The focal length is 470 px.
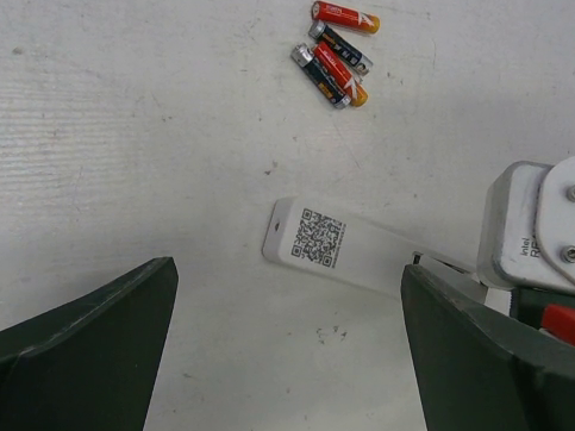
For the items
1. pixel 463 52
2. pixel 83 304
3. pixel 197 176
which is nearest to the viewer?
pixel 83 304

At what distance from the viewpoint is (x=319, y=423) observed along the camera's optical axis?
0.27 m

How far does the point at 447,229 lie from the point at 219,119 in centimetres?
17.6

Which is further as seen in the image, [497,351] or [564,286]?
[564,286]

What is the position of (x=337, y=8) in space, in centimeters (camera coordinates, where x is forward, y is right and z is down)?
(26.2, 2.8, -11.6)

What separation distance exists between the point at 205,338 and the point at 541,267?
0.527 ft

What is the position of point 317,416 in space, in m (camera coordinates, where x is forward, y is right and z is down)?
(0.271, 0.017, 0.117)

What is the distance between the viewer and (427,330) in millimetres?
119

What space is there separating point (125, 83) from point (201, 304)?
0.366 feet

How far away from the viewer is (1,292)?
0.20 m

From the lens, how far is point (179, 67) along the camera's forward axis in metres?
0.23

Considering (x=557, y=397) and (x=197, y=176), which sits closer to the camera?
(x=557, y=397)

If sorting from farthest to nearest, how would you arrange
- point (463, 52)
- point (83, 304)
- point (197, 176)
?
point (463, 52) > point (197, 176) > point (83, 304)

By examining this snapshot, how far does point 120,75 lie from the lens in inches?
8.53

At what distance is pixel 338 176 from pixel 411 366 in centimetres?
13.6

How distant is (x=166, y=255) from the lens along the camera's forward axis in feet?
0.75

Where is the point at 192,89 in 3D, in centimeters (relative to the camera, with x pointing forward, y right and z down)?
(23.3, -4.7, -6.2)

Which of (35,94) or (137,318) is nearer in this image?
(137,318)

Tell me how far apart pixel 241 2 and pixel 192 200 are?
0.11 meters

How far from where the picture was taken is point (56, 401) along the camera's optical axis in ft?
0.26

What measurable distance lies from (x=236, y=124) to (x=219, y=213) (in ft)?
0.15

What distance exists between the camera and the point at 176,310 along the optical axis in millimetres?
231

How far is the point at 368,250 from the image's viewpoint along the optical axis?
0.26 m
